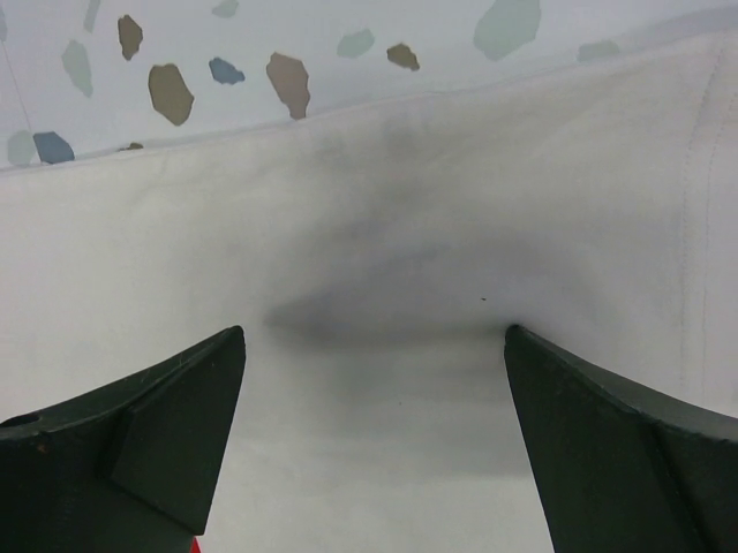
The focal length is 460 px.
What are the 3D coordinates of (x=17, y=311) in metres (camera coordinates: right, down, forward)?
(-0.143, 0.011, 0.177)

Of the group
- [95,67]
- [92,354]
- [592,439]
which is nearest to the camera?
[592,439]

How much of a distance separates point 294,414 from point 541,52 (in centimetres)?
14.6

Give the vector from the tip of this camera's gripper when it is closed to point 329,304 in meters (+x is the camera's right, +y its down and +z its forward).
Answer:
(-0.016, -0.011, 0.008)

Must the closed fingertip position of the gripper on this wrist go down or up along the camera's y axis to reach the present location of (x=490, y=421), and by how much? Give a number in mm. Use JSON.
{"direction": "down", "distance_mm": 31}

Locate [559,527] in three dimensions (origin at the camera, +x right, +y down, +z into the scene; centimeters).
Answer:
(4.2, 5.7, 10.5)

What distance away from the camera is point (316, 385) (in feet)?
0.549

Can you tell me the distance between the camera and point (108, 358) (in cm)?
17.7

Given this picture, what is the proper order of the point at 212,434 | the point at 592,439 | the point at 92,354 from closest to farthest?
1. the point at 592,439
2. the point at 212,434
3. the point at 92,354

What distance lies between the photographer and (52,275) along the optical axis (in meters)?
0.170

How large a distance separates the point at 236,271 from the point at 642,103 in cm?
13.7

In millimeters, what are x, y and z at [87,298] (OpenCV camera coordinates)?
(-111, 6, 171)

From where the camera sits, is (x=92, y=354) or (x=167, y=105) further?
(x=92, y=354)

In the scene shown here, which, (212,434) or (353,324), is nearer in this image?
(212,434)

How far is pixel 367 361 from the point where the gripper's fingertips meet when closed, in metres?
0.016

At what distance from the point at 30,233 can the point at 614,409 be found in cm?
19.6

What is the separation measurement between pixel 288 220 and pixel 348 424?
0.078 meters

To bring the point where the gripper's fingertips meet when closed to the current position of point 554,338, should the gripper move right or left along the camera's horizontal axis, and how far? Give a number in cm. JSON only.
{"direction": "right", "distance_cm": 6.0}

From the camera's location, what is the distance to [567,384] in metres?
0.100

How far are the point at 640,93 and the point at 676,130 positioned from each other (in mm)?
15

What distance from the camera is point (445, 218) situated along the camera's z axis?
5.66 inches

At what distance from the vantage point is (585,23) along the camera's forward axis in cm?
12.4

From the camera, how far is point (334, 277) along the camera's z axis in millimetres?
155

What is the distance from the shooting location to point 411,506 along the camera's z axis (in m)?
0.176

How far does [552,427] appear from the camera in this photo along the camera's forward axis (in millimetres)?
108

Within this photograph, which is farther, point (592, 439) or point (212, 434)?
point (212, 434)

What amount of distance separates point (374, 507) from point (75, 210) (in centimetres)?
15.8
